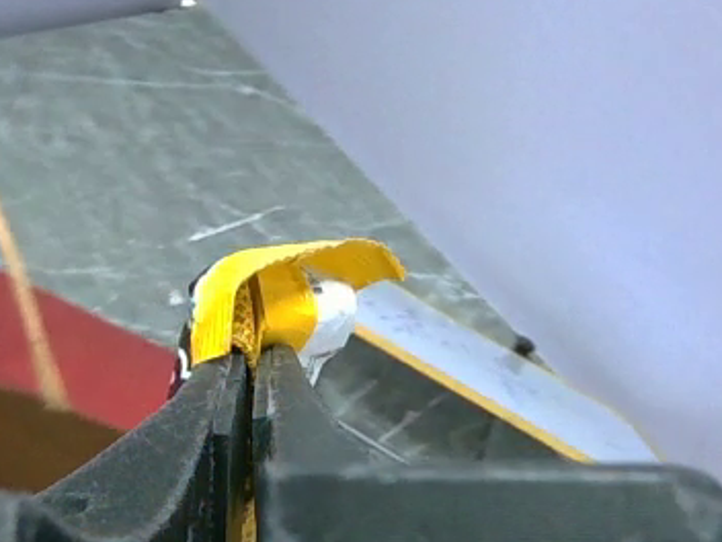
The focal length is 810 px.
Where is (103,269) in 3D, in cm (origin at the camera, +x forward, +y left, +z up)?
(60.9, 19.9, 0.1)

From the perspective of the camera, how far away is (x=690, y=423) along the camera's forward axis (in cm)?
68.4

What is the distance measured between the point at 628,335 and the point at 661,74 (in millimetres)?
216

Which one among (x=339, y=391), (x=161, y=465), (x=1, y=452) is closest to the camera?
(x=161, y=465)

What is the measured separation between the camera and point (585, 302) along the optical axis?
2.330ft

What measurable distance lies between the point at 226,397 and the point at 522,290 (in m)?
0.66

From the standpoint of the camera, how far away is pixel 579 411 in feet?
2.02

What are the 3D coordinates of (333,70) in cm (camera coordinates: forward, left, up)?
(80.8, 2.9, 20.1)

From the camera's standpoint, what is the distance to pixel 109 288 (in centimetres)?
60.0

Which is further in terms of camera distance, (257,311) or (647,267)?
(647,267)

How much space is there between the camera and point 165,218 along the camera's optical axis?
0.67 meters

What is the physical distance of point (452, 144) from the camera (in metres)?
0.74

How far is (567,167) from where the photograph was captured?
67.7 centimetres

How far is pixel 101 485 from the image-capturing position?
0.258 feet

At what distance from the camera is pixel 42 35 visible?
75.0cm

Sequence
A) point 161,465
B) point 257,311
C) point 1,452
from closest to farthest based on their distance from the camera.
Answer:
point 161,465 → point 257,311 → point 1,452

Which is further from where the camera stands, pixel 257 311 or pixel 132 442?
pixel 257 311

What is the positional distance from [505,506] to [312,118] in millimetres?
827

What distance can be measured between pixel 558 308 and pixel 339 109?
291 mm

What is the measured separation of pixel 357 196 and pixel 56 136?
11.27 inches

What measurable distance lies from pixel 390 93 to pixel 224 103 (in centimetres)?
16.6

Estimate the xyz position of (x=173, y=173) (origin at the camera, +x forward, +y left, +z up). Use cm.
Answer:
(70.6, 16.8, 8.7)

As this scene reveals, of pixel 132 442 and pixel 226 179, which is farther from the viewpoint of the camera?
pixel 226 179
